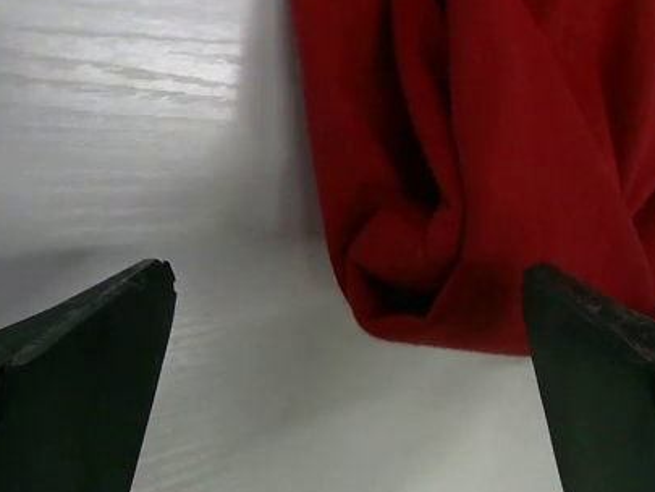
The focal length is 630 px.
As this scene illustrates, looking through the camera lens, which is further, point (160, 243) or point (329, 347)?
point (329, 347)

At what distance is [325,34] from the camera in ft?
0.595

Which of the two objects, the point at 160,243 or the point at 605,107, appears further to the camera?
the point at 605,107

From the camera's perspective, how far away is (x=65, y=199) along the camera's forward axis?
0.515ft

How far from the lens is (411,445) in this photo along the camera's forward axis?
258 millimetres

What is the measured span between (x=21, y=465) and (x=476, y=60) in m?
0.143

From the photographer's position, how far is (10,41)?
142 millimetres

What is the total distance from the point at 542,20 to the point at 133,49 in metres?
0.127

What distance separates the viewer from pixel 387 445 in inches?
9.78

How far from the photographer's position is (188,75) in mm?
169

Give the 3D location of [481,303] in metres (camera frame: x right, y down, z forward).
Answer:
(0.042, 0.015, 0.170)

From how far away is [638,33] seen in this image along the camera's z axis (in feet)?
0.707

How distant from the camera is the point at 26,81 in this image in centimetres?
14.6

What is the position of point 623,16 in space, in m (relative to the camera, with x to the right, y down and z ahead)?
(0.107, -0.082, 0.215)

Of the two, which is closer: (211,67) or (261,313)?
(211,67)

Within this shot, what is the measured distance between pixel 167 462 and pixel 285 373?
0.044 meters

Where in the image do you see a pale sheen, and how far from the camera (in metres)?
[126,72], 0.159 metres

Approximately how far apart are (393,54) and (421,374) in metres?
0.128
